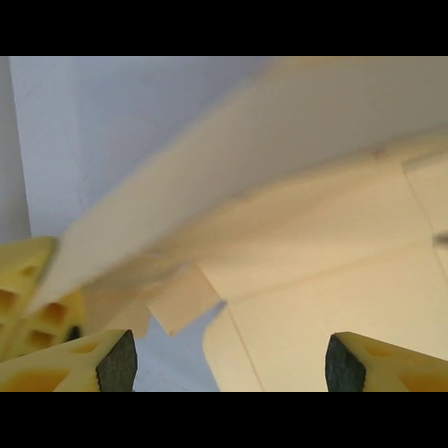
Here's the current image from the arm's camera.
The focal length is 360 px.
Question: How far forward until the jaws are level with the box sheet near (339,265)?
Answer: 0.109 m

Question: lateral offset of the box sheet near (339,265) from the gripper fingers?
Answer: right 0.064 m

